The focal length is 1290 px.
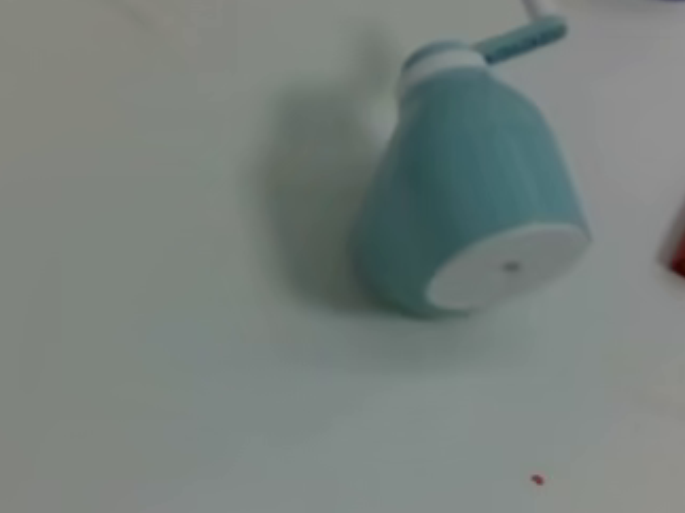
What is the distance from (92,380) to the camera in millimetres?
425

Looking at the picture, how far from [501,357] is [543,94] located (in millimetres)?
123

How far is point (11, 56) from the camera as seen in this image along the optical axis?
484 mm

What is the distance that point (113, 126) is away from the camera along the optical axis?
1.565 ft

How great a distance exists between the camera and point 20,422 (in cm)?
41.3

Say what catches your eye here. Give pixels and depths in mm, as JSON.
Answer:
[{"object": "pencil sharpener", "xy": [471, 196], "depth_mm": 392}]

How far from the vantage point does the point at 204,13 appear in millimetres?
512

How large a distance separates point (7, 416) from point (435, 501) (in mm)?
143

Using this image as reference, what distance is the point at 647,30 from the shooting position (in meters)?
0.554

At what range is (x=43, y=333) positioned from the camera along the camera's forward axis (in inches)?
16.91

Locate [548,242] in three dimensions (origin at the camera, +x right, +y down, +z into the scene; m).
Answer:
(0.063, -0.004, 0.399)

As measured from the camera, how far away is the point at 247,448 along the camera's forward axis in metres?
0.424

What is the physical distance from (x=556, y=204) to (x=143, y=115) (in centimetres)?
17.0

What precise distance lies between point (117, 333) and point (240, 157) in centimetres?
8.7

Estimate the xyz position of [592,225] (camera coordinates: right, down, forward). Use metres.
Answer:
(0.096, -0.012, 0.497)
